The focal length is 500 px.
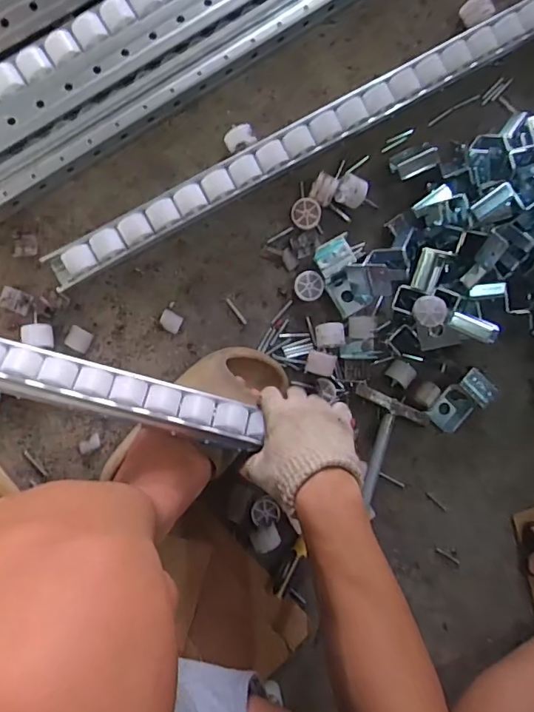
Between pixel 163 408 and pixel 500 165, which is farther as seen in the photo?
pixel 500 165

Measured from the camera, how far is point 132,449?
56.1 cm

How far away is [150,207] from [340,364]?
29.2cm

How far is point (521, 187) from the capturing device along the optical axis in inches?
23.17

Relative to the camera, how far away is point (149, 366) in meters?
0.61

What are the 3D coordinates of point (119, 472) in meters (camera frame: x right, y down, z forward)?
(-0.165, 0.130, 0.559)

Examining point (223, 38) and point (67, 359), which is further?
point (223, 38)

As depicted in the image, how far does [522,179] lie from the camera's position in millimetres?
583

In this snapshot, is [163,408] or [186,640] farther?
[186,640]

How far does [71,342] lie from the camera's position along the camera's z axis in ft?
1.96

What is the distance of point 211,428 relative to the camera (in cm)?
50.9

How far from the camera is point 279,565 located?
624 millimetres

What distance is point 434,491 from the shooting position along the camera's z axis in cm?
64.0

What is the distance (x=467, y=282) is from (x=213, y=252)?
30.3 cm

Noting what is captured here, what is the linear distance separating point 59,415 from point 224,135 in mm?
389

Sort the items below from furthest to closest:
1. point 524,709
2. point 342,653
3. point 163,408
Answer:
point 524,709
point 163,408
point 342,653

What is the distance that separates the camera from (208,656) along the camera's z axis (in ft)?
1.96

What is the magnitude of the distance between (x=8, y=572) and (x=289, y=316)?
1.543ft

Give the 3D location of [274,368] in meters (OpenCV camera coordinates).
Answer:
(0.009, 0.015, 0.582)

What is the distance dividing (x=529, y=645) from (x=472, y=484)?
0.21 metres

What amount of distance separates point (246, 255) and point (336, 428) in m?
0.25

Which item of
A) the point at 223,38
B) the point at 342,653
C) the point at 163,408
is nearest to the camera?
the point at 342,653

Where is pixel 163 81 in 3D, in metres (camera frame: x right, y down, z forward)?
(-0.116, -0.306, 0.559)
